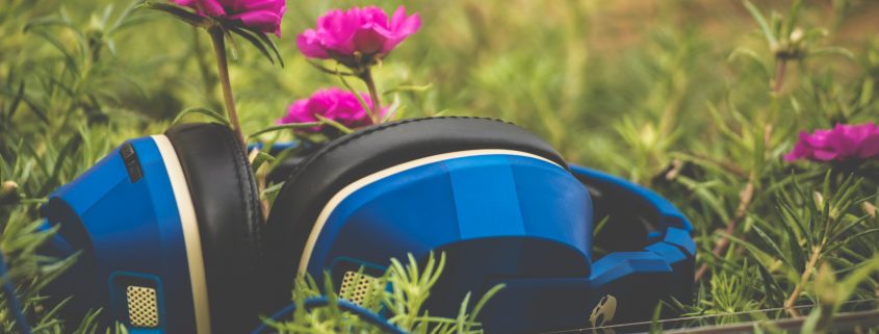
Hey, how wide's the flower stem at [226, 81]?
0.3 cm
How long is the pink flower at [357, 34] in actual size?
3.7 cm
